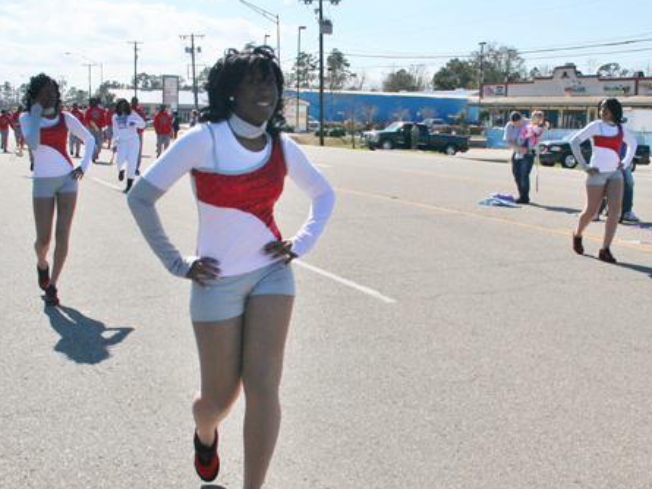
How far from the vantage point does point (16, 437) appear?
4542 millimetres

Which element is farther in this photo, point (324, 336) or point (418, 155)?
point (418, 155)

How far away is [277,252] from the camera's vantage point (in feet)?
10.9

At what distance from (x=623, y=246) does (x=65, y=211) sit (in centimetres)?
681

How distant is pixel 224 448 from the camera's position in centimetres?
433

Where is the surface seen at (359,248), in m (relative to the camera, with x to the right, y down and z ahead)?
(0.43, 0.05, 10.38)

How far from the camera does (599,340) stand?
609 cm

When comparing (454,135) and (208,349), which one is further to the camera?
(454,135)

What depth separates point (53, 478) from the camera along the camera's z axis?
13.1 feet

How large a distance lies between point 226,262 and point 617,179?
23.1 feet

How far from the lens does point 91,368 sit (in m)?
5.74

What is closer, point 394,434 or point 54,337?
point 394,434

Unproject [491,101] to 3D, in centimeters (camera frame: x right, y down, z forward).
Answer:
(1497, -1294, 7348)

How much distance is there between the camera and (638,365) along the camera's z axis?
5.46m

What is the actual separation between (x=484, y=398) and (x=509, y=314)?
217cm

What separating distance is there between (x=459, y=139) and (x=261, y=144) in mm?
45982

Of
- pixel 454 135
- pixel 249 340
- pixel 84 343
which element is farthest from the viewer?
pixel 454 135

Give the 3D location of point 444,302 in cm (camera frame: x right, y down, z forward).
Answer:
(108, 52, 738)

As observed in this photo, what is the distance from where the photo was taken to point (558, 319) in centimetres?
670

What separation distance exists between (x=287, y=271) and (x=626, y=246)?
819cm

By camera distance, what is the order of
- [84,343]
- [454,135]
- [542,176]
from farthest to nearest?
[454,135] > [542,176] > [84,343]

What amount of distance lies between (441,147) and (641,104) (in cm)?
2244

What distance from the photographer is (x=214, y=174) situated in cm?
326
